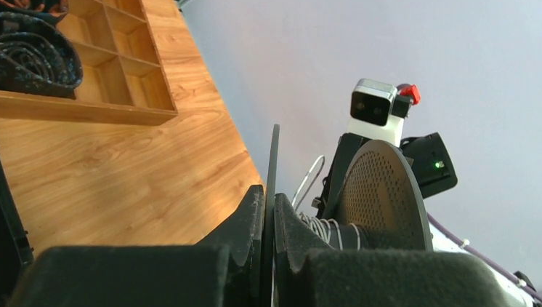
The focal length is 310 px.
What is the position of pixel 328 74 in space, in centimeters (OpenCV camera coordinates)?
(13.6, -18.9, 75.4)

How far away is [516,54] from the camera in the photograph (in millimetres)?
622

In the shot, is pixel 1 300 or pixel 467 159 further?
pixel 467 159

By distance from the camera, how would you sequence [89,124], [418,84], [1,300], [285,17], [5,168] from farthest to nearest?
[285,17], [418,84], [89,124], [5,168], [1,300]

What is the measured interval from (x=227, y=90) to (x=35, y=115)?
536 millimetres

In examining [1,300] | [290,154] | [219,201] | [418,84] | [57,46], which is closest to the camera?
[1,300]

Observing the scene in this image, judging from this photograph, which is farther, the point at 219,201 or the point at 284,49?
the point at 284,49

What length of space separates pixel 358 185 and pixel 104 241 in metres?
0.326

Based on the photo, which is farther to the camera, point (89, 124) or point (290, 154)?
point (290, 154)

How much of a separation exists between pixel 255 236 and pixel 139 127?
0.464 meters

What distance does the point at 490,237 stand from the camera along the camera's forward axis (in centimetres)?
72.4

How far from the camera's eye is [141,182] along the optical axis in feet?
1.514

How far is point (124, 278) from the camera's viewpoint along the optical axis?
3.2 centimetres

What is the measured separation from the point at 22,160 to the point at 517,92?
33.06 inches

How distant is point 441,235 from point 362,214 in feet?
0.998

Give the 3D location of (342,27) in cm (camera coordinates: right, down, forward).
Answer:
(16.3, -28.8, 71.8)

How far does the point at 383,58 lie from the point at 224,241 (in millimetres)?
717

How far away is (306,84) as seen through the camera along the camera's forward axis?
77.7cm

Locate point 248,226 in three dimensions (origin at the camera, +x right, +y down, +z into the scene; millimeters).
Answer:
(-7, 22, 96)

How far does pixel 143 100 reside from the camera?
524 millimetres

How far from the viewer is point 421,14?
2.170 feet

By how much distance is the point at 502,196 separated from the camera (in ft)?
2.274

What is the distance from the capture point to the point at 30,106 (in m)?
0.329
